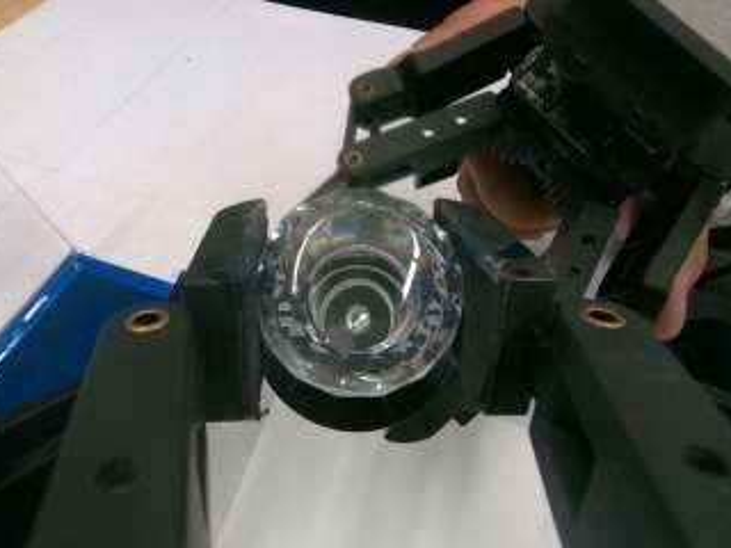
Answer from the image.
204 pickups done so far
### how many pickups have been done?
204 pickups

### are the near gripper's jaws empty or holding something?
they're holding a clear, faceted object between them.

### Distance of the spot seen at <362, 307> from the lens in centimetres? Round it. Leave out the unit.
10

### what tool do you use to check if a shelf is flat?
a spirit level

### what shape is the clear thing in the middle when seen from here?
it looks round, with lots of small facets around its edge.

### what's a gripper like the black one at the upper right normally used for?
it's used for grabbing and holding things.

